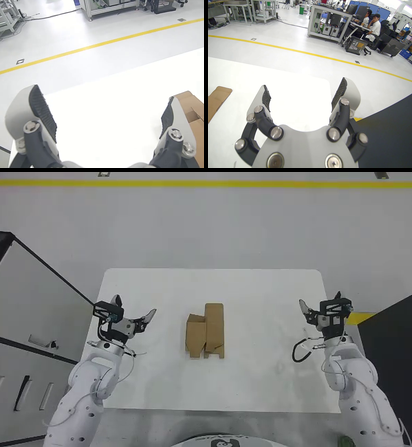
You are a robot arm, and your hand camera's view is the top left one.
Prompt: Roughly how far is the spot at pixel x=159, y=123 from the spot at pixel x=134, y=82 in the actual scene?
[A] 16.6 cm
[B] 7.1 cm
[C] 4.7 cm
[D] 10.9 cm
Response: A

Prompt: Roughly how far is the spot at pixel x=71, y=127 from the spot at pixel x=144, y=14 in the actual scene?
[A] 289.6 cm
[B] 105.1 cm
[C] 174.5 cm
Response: A

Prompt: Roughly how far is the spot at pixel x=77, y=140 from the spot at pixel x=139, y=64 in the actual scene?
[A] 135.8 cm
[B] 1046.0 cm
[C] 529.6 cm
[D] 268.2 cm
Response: A

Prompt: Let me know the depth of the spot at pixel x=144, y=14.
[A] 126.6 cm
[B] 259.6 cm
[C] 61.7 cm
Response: B

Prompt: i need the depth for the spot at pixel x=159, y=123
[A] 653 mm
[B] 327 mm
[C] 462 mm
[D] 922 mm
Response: B

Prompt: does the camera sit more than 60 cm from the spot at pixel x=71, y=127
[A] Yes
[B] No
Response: B

